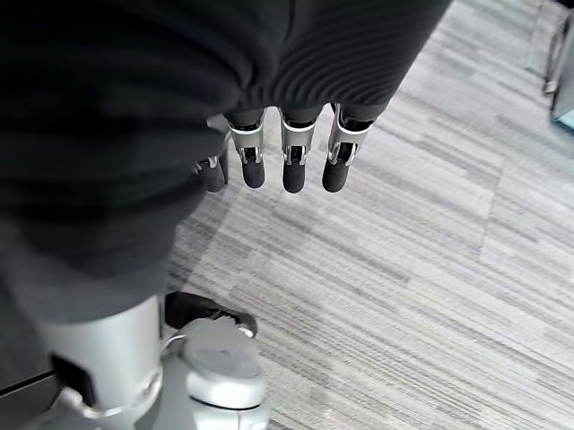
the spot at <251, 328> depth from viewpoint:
51.0 cm
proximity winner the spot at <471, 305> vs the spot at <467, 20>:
the spot at <471, 305>
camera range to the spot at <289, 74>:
7.3 cm
